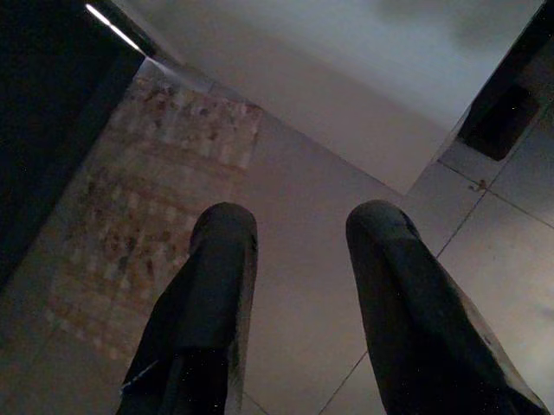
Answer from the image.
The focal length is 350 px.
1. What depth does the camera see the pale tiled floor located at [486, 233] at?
Roughly 58.0 centimeters.
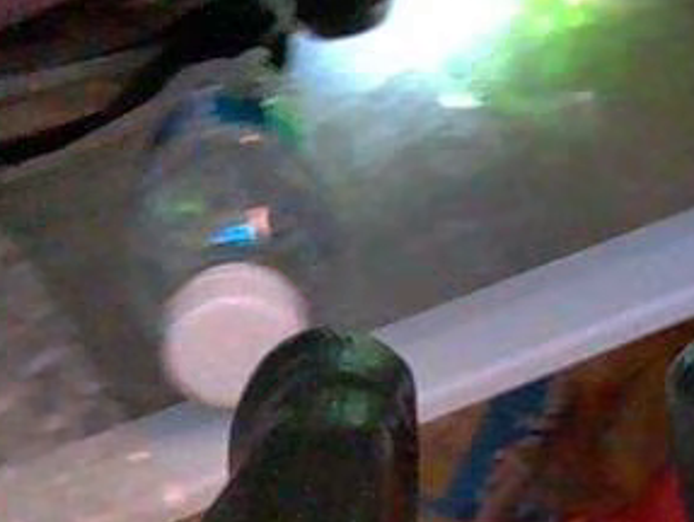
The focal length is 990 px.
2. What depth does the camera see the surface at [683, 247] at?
Roughly 24.1 centimeters.
